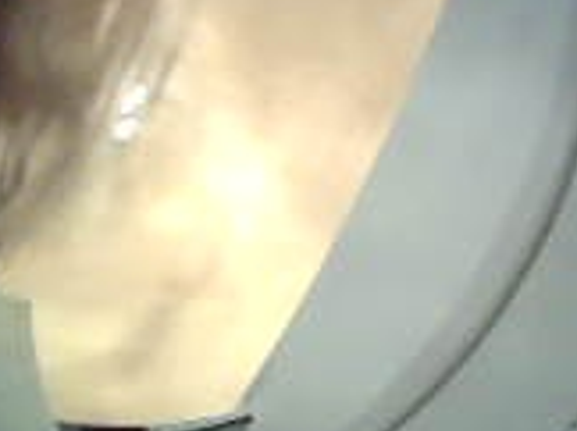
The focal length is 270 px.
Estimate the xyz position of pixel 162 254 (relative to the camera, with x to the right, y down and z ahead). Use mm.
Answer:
(-79, 28, 167)

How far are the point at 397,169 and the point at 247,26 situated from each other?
661 millimetres

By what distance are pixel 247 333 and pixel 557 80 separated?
753mm

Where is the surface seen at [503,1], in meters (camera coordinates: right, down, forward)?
(0.582, -0.531, 0.410)

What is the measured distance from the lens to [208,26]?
0.348 feet

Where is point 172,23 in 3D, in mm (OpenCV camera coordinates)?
(-58, -85, 98)

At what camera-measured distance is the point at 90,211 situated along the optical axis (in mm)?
130

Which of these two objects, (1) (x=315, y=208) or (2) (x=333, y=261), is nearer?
(1) (x=315, y=208)

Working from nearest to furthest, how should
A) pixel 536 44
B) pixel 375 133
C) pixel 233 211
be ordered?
pixel 233 211
pixel 375 133
pixel 536 44

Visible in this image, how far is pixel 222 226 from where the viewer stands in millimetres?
178

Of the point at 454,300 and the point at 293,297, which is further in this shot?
the point at 454,300

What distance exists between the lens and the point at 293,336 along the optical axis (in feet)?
3.164

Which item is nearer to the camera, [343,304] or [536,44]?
[536,44]

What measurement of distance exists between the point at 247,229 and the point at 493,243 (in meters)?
0.576

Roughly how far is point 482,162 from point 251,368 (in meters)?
0.608

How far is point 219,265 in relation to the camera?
0.195 m

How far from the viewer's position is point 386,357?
0.695 metres

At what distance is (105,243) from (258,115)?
117 millimetres

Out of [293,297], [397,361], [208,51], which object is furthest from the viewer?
[397,361]

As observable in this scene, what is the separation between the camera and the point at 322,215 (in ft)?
0.736

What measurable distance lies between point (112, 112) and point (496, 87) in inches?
28.88

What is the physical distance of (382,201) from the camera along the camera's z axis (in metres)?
0.723

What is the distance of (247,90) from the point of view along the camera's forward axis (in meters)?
0.136
